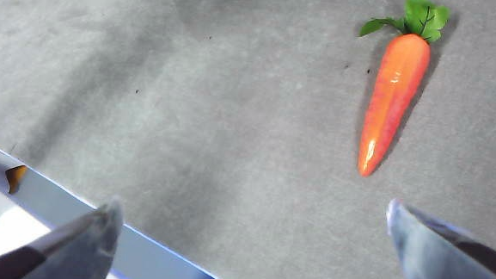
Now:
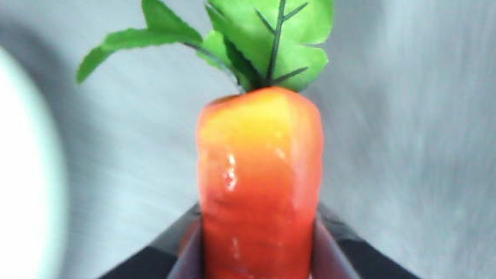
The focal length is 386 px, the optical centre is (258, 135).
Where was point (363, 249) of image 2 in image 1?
on the gripper
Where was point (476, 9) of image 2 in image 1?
[486, 6]
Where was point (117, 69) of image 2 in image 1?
[313, 36]
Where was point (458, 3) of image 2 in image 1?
[477, 4]
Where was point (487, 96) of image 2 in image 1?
[490, 40]
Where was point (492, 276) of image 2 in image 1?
[491, 112]
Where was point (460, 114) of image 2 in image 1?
[477, 47]
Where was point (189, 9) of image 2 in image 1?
[350, 12]
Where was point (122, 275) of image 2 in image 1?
on the gripper
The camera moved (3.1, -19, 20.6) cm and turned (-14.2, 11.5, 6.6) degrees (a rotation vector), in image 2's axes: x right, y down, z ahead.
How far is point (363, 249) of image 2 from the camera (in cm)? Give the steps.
Same point in image 1: it moves with the camera, so can't triangulate
Estimated depth: about 9.8 cm
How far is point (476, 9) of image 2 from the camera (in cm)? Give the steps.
Same point in image 1: (486, 6)
Lens distortion: small
Without the rotation = (486, 6) rotated by (14.2, -11.5, -6.6) degrees = (391, -117)
Disparity in y = -117 - 9 = -126 px
Pixels from centre = -117 - 135 = -252 px
Depth = (focal length * move down - pixels from centre * move ahead) / disparity = (386 * (-19) - (-252) * 20.6) / (-126) = (-7334 - (-5191.2)) / (-126) = -2142.8 / (-126) = 17.0 cm
